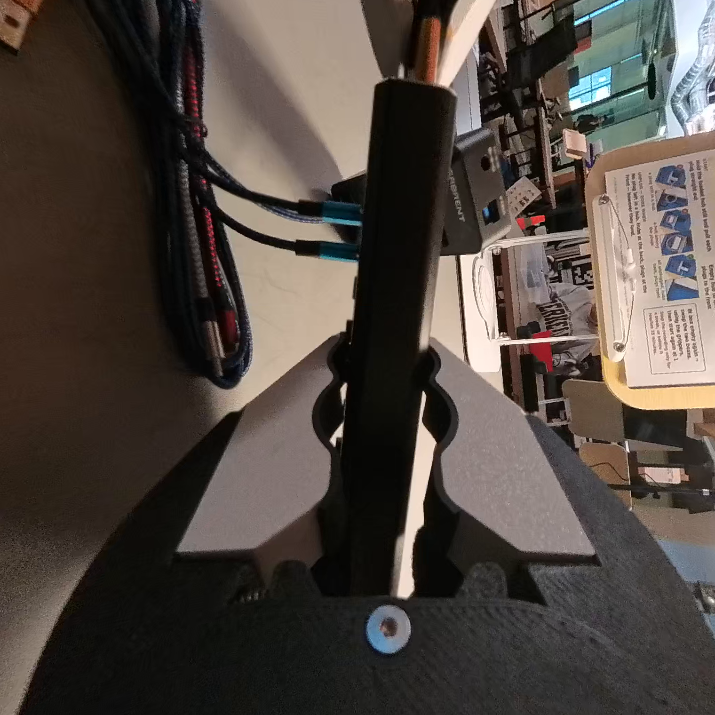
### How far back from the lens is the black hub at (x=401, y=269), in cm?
11.1

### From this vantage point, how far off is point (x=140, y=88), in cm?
14.2

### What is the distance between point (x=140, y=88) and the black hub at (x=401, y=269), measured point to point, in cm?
11.6

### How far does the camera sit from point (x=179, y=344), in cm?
15.0

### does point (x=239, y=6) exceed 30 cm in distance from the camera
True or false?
False

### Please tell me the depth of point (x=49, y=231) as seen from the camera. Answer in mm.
122

